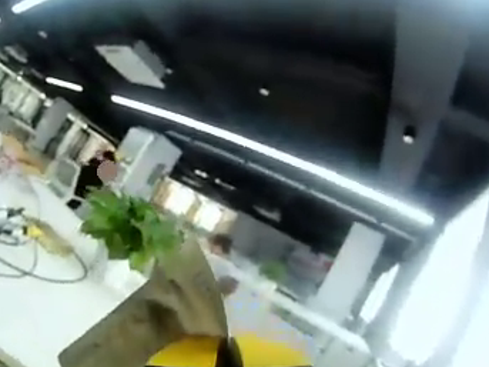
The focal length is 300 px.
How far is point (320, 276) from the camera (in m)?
5.490
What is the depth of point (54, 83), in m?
5.409
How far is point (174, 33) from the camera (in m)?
3.103
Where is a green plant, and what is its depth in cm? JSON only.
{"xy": [134, 232], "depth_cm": 89.7}
